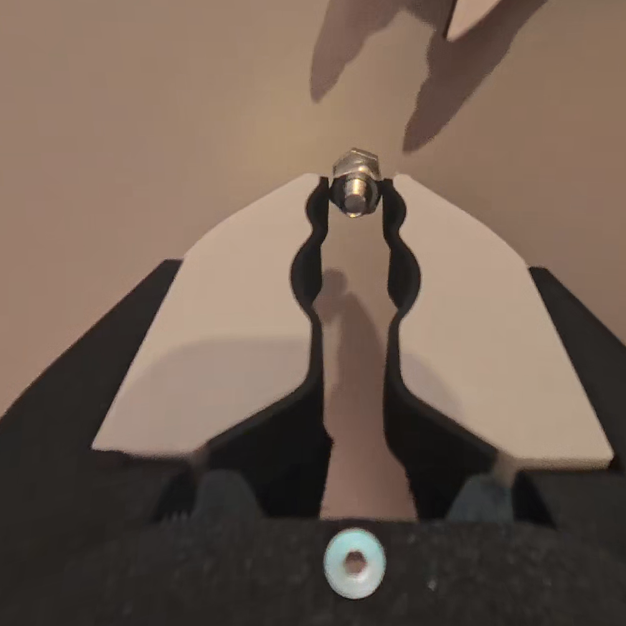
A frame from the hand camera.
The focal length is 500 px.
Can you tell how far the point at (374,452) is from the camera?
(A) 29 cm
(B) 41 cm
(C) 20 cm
A

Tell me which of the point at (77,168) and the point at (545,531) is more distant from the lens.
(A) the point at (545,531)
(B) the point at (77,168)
B

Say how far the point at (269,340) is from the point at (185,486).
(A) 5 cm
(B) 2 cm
B

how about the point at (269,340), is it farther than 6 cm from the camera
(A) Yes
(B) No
A

